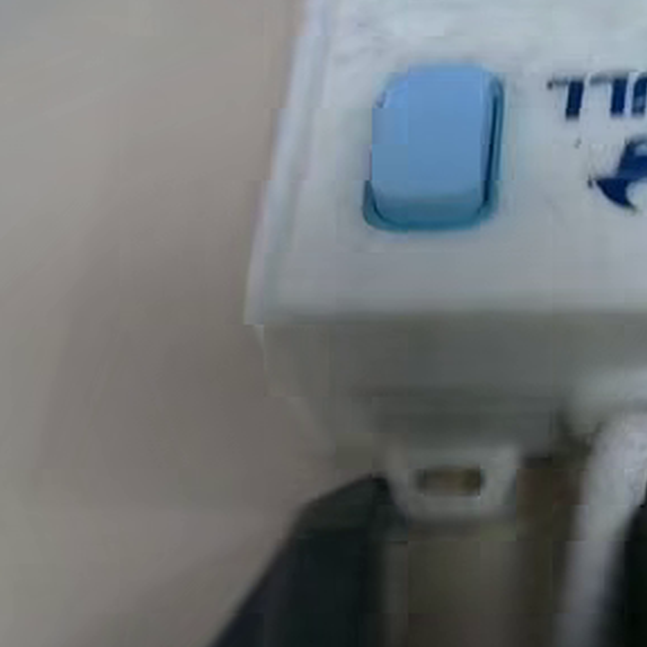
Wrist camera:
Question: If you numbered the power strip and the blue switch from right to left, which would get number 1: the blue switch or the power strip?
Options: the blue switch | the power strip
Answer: the power strip

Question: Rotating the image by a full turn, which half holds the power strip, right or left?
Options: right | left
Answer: right

